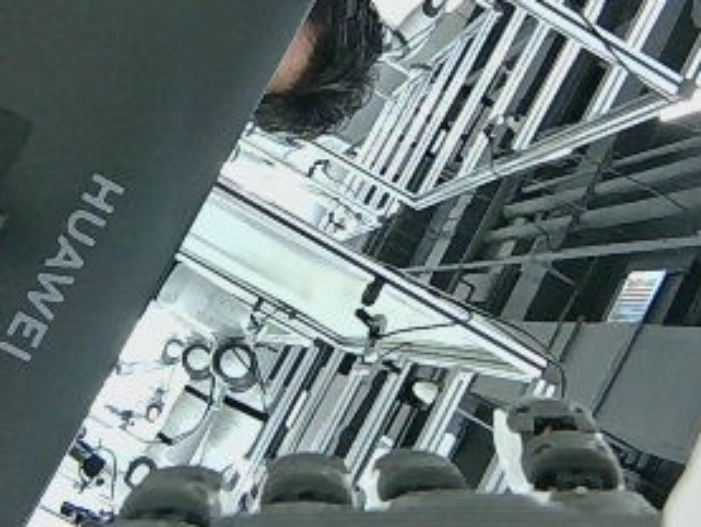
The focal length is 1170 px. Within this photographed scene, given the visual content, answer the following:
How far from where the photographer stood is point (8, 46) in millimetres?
624

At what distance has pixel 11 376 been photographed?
62.0 cm

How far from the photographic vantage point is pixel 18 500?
619 mm

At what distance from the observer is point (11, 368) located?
2.033 feet

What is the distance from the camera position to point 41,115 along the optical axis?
623 millimetres

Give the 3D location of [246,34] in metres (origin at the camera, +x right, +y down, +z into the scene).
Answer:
(-0.057, -0.125, 0.634)

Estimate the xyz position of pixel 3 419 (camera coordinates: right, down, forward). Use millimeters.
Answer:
(-182, 81, 619)

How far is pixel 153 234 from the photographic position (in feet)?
2.058

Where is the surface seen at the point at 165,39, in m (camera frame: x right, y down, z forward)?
(-0.101, -0.122, 0.630)

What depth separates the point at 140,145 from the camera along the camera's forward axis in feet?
2.058

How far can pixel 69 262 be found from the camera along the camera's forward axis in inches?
24.53

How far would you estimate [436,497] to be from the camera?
0.495ft
